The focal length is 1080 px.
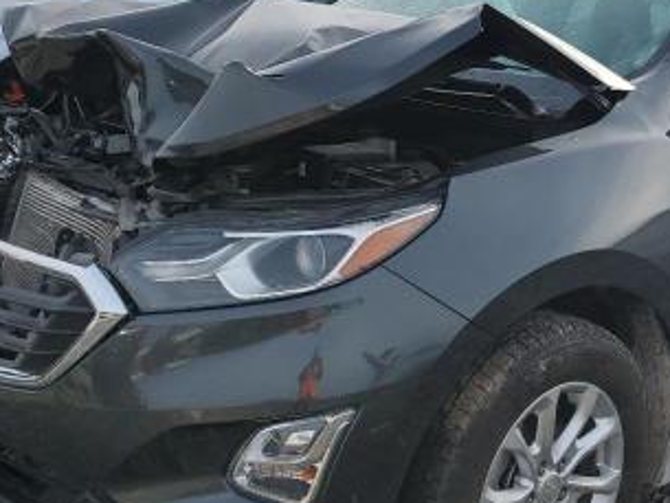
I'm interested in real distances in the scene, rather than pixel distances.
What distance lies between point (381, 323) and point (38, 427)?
729mm

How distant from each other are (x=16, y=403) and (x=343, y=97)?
2.99 feet

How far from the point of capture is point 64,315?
226 cm

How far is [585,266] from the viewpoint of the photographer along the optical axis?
93.3 inches

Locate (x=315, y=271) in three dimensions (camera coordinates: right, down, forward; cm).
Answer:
(-4, 4, 214)

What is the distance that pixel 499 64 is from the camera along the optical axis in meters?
2.87

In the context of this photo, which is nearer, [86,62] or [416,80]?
[416,80]

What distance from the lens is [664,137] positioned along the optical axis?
258 cm

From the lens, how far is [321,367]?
2092 millimetres

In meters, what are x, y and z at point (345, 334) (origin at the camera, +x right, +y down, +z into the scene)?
(0.02, 0.16, 2.10)

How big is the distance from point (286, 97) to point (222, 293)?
0.44m

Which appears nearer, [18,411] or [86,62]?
[18,411]

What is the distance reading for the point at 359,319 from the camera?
82.9 inches

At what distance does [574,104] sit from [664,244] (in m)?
0.40

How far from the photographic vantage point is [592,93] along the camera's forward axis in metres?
2.53

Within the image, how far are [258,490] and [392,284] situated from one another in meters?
0.48

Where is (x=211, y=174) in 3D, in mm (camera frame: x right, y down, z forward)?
(-262, -166, 2394)

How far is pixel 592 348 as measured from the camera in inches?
94.8

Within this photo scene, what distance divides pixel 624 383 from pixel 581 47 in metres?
0.95

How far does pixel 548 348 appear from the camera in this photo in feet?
7.66
